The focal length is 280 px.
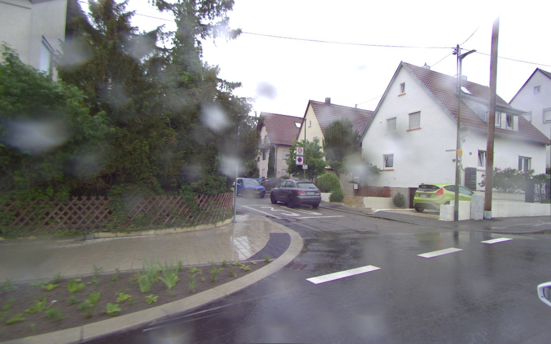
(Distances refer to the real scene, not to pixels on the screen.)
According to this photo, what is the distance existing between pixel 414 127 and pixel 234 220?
52.2ft

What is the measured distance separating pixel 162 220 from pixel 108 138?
2220 millimetres

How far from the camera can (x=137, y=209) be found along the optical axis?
6775mm

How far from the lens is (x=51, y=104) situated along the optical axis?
5.40 m

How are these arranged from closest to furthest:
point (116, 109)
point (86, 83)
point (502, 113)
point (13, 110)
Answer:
point (13, 110)
point (86, 83)
point (116, 109)
point (502, 113)

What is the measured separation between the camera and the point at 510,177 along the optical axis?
1446cm

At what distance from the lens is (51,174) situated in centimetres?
586

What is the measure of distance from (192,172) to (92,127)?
254 centimetres

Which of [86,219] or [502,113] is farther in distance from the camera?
[502,113]

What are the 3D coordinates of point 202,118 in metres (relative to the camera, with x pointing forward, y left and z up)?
(7.89, 2.11, 1.50)

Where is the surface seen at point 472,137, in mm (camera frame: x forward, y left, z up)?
(17774, -12287, 2235)

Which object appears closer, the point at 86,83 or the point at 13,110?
the point at 13,110

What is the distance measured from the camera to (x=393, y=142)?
21475 millimetres

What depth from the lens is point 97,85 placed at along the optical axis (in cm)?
631

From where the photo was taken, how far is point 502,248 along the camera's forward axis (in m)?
14.6

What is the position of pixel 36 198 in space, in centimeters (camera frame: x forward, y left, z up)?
(596, 509, -50)

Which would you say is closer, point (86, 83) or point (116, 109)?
point (86, 83)

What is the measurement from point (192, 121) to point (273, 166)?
1370 inches

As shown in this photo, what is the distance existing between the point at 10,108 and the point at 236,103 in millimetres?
4894

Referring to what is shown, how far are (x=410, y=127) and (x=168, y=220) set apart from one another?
723 inches

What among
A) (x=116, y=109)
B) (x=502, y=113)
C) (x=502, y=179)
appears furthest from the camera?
(x=502, y=113)

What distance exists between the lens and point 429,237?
1333cm

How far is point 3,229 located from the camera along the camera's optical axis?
5.71m
